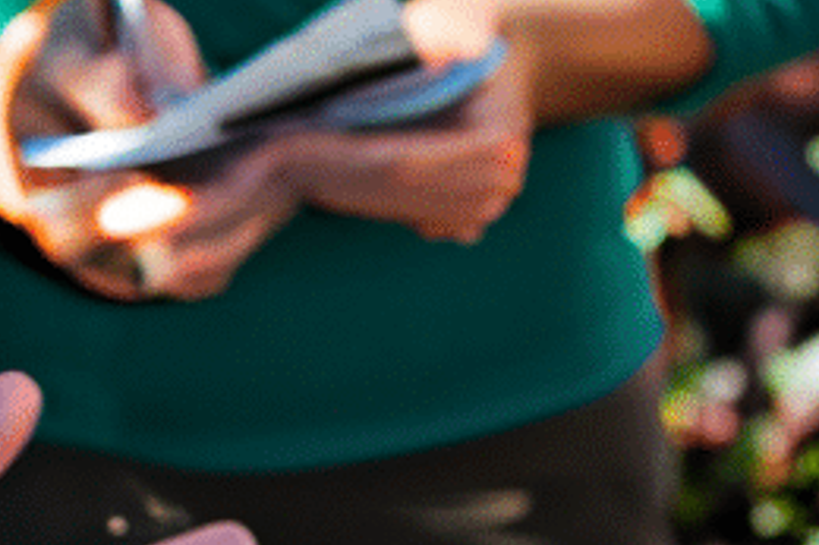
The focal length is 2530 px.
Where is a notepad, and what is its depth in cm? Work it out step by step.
Pixel: (291, 92)
Opposite edges: (26, 162), (499, 42)
Apparent span = √((499 - 26)² + (162 - 42)²) = 488 px
Real span ≈ 19.3 cm
Depth = focal length · real span / apparent span = 2530 · 19.3 / 488 = 100.1 cm
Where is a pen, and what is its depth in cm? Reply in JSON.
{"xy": [124, 11], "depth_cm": 101.6}
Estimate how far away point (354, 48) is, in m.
1.003
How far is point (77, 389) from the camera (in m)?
1.108
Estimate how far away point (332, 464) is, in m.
1.150
